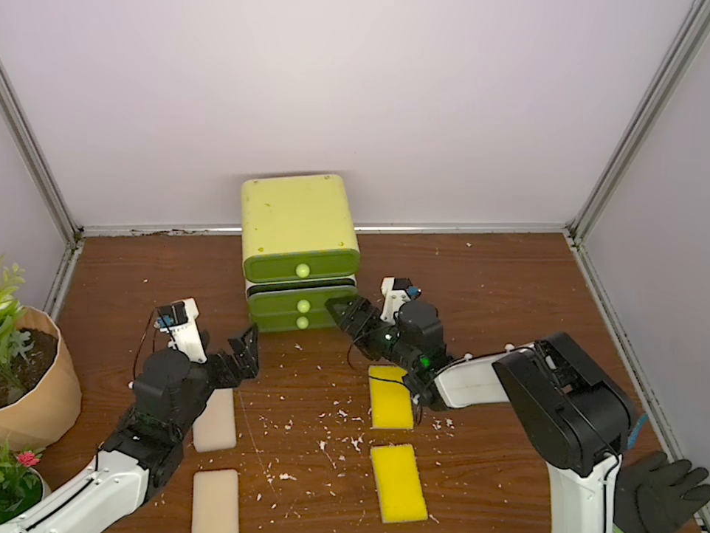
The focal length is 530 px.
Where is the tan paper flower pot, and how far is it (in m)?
(47, 413), 0.792 m
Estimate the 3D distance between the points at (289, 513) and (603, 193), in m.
0.92
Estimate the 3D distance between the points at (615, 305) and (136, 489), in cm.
104.8
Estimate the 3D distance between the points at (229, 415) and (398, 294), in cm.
36.3
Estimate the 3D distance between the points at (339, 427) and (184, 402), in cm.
36.3
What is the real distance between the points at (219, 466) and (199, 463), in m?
0.04
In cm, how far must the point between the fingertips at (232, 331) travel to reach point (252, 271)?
12.2
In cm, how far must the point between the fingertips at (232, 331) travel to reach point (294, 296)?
15.6
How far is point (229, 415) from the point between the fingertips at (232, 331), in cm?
18.0
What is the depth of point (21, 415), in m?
0.77
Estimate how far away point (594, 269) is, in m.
1.22
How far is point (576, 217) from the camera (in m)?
1.25
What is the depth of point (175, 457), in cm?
64.9
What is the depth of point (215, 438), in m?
0.90
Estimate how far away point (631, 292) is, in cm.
116.9
